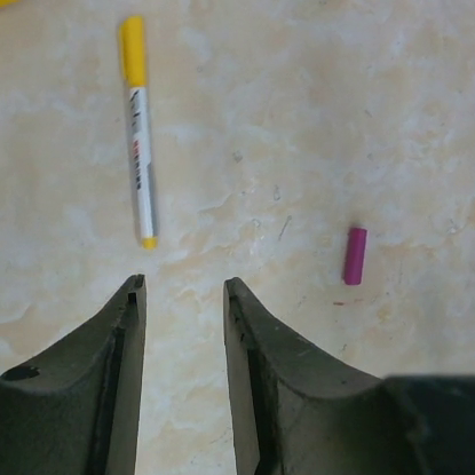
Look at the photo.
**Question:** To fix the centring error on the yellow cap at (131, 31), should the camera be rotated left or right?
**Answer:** left

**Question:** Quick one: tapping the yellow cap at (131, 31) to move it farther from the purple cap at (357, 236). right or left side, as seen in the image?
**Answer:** right

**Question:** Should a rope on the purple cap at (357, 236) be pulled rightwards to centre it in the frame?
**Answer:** no

